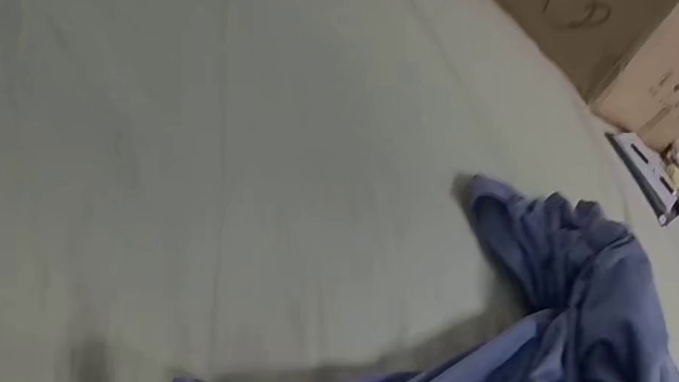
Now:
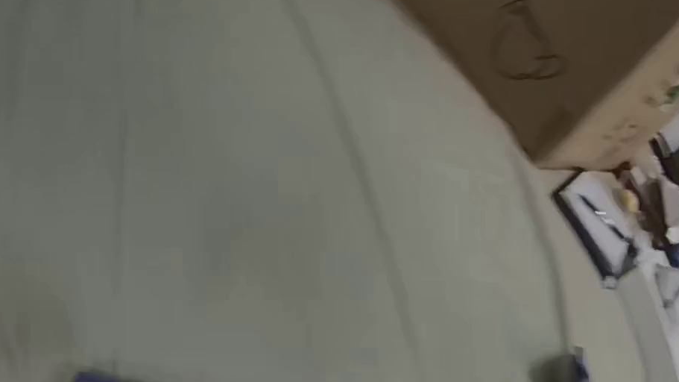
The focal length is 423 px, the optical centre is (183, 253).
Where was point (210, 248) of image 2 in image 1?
[311, 28]
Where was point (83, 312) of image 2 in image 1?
[196, 33]
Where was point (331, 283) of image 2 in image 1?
[420, 82]
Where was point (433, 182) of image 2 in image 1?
[498, 66]
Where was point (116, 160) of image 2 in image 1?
out of view
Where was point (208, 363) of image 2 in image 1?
[316, 91]
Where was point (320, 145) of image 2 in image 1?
[399, 8]
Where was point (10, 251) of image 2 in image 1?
out of view
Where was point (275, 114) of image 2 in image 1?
out of view
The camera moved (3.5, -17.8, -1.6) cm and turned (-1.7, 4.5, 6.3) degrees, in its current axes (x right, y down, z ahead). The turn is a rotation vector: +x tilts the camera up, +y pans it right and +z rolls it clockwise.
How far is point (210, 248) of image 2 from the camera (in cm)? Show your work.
In image 1: (311, 28)
Lens distortion: too large to triangulate
Depth by eye ≈ 29.0 cm
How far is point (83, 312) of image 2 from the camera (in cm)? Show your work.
In image 1: (196, 33)
Lens distortion: too large to triangulate
Depth by eye ≈ 25.1 cm
